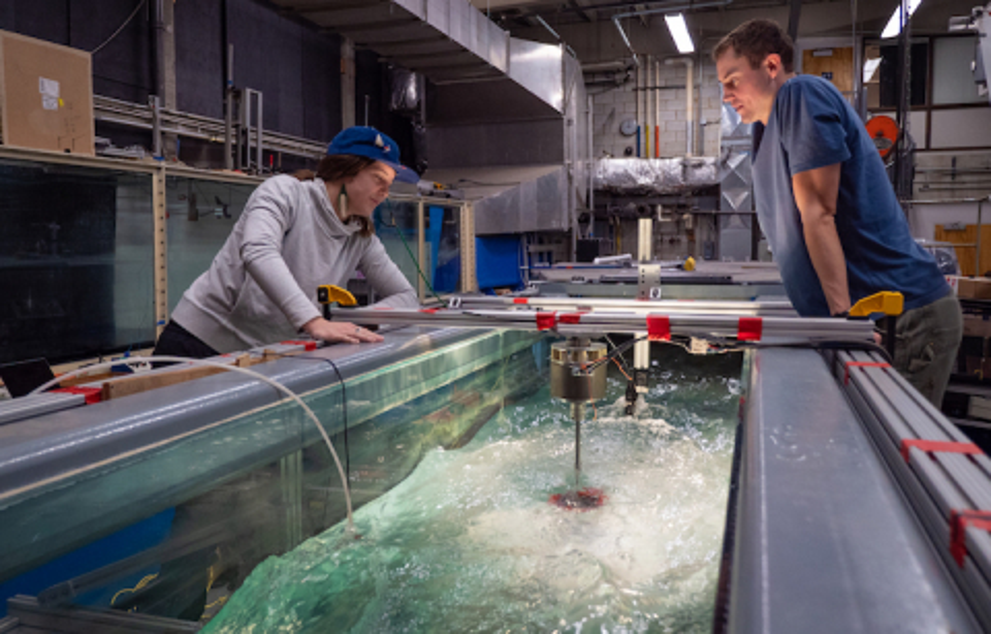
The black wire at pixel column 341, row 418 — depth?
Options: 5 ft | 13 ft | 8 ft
5 ft
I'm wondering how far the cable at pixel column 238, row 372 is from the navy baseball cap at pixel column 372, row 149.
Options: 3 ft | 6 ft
3 ft
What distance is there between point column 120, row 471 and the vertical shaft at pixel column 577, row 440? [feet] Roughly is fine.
3 ft
